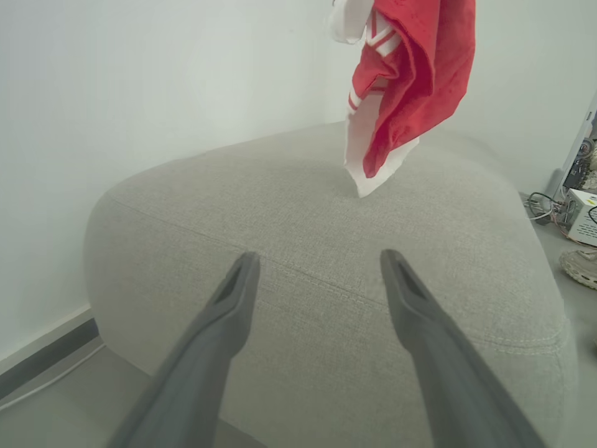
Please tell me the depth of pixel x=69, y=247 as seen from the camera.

Approximately 519 millimeters

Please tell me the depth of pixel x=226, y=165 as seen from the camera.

Approximately 425 millimeters

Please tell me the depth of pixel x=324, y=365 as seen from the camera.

Approximately 248 millimeters

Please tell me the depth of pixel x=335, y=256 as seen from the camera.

Approximately 270 millimeters

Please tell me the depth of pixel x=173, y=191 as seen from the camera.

Approximately 362 millimeters

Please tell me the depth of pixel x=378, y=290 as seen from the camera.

Approximately 244 millimeters

